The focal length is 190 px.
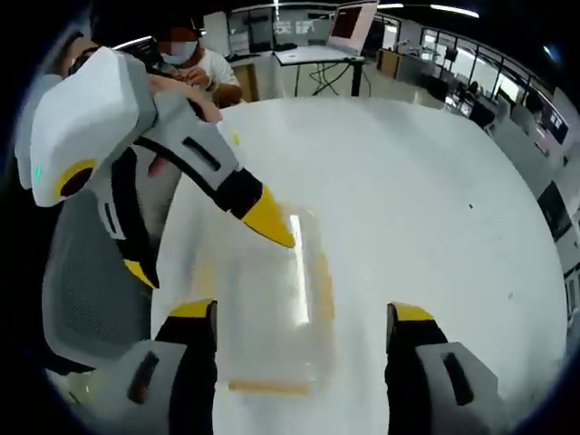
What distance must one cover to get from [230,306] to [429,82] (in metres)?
5.341

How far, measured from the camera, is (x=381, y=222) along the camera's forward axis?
0.874 feet

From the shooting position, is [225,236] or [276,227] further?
[225,236]

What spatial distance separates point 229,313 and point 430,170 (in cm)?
44.7

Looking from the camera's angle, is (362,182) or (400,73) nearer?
(362,182)

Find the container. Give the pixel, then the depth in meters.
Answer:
(272,313), 0.204 meters

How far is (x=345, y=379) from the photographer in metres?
0.156

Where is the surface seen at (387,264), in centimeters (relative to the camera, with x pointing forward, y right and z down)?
(23.1, 11.9, 5.8)

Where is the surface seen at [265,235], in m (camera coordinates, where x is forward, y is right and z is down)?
(0.121, -0.021, 0.010)

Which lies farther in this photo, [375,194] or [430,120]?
[430,120]

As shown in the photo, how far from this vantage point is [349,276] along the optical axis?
225 millimetres

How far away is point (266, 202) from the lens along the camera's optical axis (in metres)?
0.113

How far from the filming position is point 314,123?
1.396 feet

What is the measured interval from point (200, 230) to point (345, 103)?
0.537 m

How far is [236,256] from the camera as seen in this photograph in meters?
0.245

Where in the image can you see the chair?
(82, 281)

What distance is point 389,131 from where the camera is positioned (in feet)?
1.346

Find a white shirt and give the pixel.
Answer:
[213, 67]

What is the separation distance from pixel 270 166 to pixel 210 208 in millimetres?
131

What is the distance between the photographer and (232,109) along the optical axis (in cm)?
51.6
